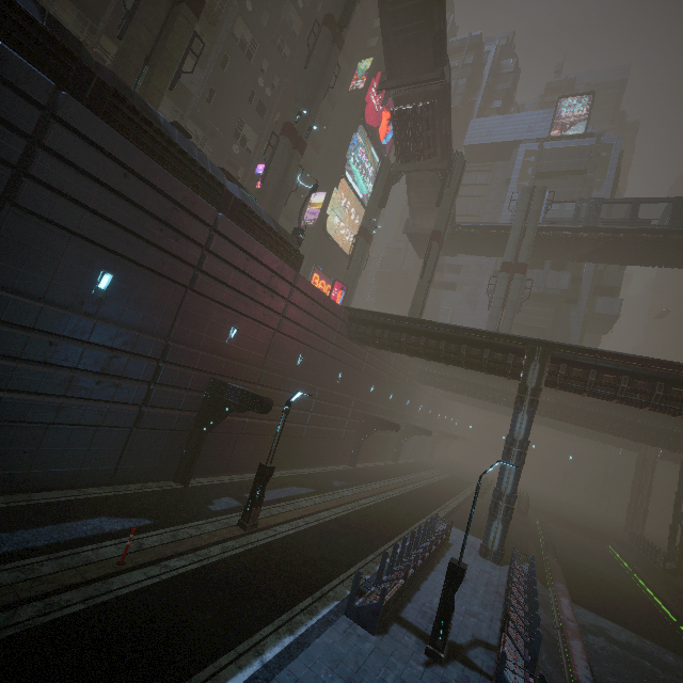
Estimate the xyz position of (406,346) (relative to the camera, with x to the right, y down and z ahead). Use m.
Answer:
(4.43, 0.33, 23.42)

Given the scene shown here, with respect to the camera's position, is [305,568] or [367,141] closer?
[305,568]

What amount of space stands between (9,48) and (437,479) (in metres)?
42.1

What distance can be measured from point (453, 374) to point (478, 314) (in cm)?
1038

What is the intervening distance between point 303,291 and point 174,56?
41.8 ft

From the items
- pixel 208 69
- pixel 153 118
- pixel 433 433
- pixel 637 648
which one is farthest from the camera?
pixel 433 433

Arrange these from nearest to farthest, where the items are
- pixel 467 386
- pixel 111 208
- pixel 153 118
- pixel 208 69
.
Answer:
pixel 111 208 < pixel 153 118 < pixel 208 69 < pixel 467 386

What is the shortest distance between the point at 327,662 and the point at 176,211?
1491 centimetres

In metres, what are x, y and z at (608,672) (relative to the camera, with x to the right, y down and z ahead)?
(10.46, 12.96, 13.36)

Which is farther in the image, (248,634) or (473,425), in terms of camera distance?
(473,425)

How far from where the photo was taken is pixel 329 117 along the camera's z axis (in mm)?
39594

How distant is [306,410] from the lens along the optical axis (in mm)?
23609

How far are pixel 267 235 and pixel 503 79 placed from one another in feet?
268

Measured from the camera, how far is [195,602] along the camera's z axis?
8648 mm

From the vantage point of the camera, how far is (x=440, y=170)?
3269 centimetres

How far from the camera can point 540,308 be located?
4234 centimetres

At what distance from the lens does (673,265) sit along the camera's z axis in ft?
103

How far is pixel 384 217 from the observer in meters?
72.6

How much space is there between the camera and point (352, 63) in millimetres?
41594

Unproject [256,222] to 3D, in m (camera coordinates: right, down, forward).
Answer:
(-4.31, -6.05, 17.36)

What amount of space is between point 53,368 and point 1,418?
6.09 feet

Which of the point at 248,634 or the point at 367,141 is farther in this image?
the point at 367,141

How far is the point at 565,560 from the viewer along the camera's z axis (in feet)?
87.5
